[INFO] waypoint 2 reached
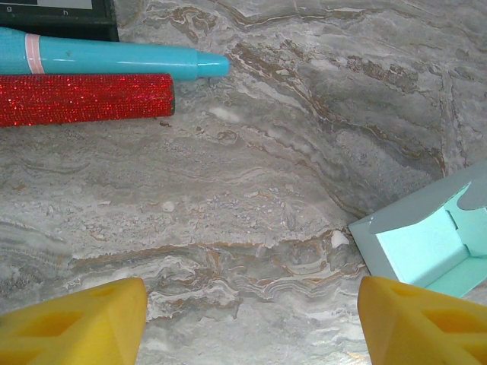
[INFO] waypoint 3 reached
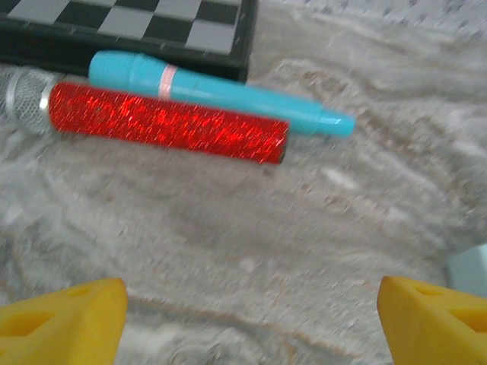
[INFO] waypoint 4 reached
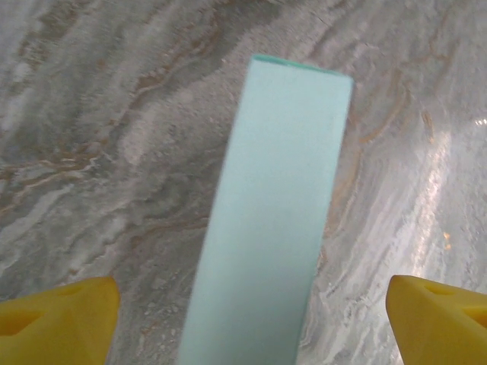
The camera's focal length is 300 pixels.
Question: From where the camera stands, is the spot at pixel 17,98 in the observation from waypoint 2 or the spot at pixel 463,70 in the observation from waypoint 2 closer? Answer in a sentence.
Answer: Comparing the spot at pixel 17,98 in the observation from waypoint 2 with the spot at pixel 463,70 in the observation from waypoint 2, the nearer to the camera is the spot at pixel 17,98 in the observation from waypoint 2.

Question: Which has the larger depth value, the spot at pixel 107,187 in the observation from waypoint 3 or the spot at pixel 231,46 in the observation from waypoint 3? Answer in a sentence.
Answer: Comparing the spot at pixel 107,187 in the observation from waypoint 3 with the spot at pixel 231,46 in the observation from waypoint 3, the object at greater depth is the spot at pixel 231,46 in the observation from waypoint 3.

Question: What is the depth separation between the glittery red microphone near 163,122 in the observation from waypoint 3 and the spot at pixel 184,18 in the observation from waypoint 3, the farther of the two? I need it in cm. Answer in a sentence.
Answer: The spot at pixel 184,18 in the observation from waypoint 3 is farther from the camera than the glittery red microphone near 163,122 in the observation from waypoint 3 by 5.6 cm.

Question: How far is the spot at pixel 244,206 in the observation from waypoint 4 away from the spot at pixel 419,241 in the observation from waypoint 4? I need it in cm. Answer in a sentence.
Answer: Measured in 3D, the distance from the spot at pixel 244,206 in the observation from waypoint 4 to the spot at pixel 419,241 in the observation from waypoint 4 is 15.7 cm.

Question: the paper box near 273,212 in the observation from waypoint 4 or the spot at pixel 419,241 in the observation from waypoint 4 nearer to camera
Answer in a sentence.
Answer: In the comparison between the paper box near 273,212 in the observation from waypoint 4 and the spot at pixel 419,241 in the observation from waypoint 4, the closer to the camera is the paper box near 273,212 in the observation from waypoint 4.

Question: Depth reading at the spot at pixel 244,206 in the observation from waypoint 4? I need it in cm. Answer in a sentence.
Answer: The estimated depth of the spot at pixel 244,206 in the observation from waypoint 4 from the camera is 10.7 cm.

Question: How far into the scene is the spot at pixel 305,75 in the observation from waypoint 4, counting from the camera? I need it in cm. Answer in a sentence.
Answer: Seen from the camera, the spot at pixel 305,75 in the observation from waypoint 4 lies at a depth of 11.2 cm.

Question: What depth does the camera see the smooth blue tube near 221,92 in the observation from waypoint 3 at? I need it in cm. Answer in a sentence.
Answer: The distance from the camera to the smooth blue tube near 221,92 in the observation from waypoint 3 comes out to 25.7 cm.

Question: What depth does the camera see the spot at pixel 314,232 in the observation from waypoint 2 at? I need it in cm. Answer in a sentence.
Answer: The spot at pixel 314,232 in the observation from waypoint 2 sits 31.2 cm from the camera.

